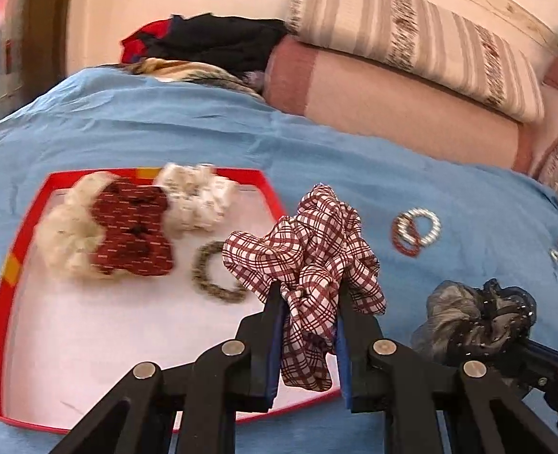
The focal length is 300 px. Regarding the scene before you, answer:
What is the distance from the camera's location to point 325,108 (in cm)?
64.6

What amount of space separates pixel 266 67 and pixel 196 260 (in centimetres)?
61.8

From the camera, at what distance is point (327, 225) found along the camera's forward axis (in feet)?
0.417

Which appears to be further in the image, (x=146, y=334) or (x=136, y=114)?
(x=136, y=114)

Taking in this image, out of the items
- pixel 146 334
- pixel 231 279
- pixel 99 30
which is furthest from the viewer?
pixel 99 30

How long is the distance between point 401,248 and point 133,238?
0.292m

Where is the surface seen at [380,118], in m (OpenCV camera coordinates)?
(0.240, -0.260, 0.642)

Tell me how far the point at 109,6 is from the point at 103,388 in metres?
1.235

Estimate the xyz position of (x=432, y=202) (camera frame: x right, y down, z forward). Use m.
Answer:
(0.249, -0.039, 0.433)

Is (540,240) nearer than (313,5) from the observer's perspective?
Yes

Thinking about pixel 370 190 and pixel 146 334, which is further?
pixel 370 190

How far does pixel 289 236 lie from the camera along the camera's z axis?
12.4cm

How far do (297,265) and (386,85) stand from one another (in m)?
0.654

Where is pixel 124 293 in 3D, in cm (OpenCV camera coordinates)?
(-12.6, 5.4, 21.2)

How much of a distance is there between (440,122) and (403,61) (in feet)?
0.629

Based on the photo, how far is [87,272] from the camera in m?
0.196

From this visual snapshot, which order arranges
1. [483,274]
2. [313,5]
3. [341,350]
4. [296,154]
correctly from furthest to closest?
[313,5], [296,154], [483,274], [341,350]

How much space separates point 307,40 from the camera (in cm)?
58.3

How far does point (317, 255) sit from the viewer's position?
0.121m

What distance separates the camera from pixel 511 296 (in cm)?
14.5

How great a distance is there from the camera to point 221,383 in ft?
0.221

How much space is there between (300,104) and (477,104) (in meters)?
0.479

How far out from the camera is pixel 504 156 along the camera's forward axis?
0.646 metres
